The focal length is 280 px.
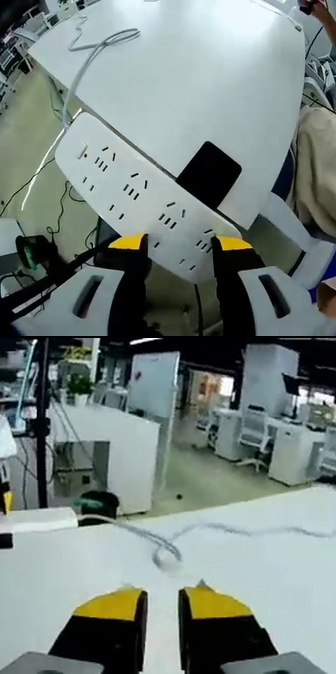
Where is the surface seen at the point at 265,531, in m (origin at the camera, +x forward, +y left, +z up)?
(0.614, -0.224, -0.062)

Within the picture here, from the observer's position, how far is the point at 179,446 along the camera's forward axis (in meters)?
4.726

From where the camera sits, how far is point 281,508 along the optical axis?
74.2 cm

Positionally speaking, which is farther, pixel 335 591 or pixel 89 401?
pixel 89 401

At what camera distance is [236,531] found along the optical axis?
597 millimetres

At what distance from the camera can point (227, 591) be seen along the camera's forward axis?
413 mm

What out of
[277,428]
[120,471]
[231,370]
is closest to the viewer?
[120,471]

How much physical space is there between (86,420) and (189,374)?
3323 mm

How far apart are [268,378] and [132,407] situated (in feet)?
10.833

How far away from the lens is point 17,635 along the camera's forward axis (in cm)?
27.2

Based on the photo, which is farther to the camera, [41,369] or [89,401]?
[89,401]

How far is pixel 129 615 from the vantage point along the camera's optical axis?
3.43 inches

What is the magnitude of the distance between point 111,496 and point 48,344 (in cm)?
121.8

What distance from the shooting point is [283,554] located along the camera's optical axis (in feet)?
1.721

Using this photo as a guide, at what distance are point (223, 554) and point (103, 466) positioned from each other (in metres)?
1.701

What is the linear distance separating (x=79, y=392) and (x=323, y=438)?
3.271 metres

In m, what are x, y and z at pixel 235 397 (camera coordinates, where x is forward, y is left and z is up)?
(4.944, -1.310, 2.046)

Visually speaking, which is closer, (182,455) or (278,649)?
(278,649)

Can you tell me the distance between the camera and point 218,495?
2885 millimetres

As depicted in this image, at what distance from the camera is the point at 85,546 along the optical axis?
476 millimetres

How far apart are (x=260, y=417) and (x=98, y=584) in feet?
12.138

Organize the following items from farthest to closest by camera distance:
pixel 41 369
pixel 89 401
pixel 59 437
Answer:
pixel 89 401 → pixel 59 437 → pixel 41 369

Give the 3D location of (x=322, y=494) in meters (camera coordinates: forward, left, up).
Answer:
(0.896, -0.556, 0.025)
